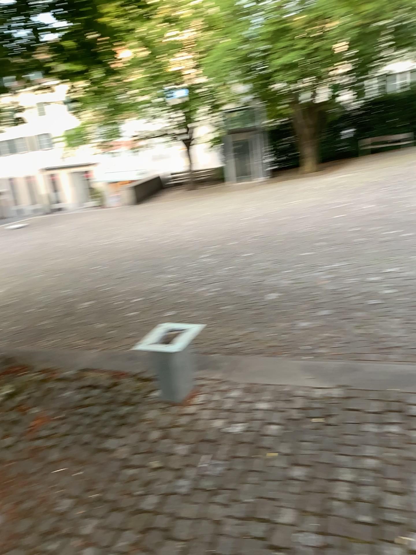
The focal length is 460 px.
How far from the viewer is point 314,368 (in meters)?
3.10

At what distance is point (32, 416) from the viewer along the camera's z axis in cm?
286

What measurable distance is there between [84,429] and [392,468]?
1.67 metres

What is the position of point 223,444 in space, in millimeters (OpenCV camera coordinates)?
(75, 882, 2416)

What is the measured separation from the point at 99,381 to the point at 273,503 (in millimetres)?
1609

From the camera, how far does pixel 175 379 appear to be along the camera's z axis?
9.30 ft

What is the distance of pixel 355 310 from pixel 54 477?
2.99m

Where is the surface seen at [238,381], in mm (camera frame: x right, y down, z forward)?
(195, 699, 3053)

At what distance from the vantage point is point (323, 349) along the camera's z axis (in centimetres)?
360

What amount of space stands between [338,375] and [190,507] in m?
1.34

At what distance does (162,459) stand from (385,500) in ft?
3.51

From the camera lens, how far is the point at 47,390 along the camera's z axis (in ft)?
10.2

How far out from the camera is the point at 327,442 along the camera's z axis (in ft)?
7.59

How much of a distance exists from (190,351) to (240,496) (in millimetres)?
1009

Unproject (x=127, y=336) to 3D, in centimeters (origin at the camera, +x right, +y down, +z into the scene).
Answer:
(-85, 63, 484)

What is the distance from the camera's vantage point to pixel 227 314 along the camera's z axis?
4.81 meters

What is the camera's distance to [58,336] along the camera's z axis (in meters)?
4.80

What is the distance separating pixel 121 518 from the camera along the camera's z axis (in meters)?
2.03
